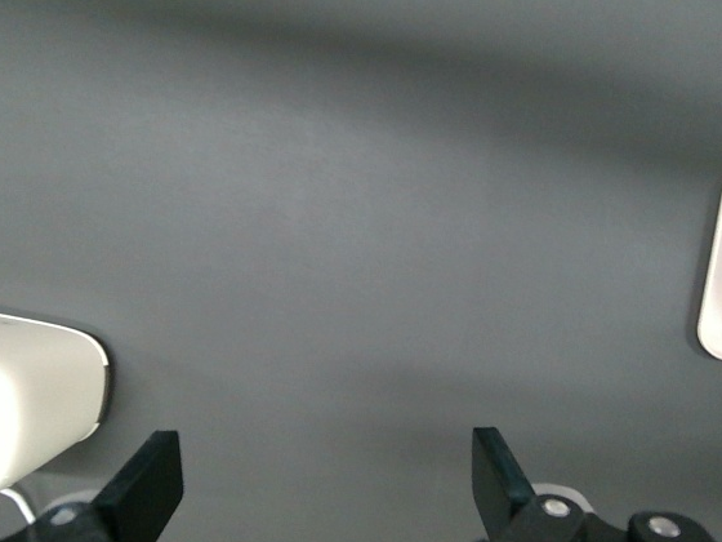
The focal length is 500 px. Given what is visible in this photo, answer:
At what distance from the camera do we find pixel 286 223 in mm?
583

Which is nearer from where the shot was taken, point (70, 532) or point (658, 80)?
point (70, 532)

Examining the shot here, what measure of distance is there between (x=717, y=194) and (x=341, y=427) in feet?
1.691

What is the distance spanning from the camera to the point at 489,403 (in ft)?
1.933

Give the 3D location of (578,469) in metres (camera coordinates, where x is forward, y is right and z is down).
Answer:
(0.591, 0.259, 0.236)

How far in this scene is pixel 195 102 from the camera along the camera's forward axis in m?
0.577

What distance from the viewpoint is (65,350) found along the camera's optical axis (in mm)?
531

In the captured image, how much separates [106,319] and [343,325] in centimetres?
28.3

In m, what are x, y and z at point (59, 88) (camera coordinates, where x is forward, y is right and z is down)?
(0.579, -0.352, -0.213)

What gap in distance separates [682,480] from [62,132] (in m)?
0.841

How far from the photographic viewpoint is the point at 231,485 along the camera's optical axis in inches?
23.61

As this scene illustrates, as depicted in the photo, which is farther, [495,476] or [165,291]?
[165,291]

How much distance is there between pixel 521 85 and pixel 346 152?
0.215 metres

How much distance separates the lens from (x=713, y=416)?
585 millimetres

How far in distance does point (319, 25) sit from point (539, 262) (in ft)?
1.224

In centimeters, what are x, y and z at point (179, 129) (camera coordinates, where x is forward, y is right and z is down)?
(57.9, -21.1, -16.4)

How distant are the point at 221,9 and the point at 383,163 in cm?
25.7

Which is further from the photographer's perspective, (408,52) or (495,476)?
(408,52)

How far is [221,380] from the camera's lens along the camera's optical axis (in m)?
0.593

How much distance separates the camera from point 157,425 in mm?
597

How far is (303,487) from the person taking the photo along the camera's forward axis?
0.598 m
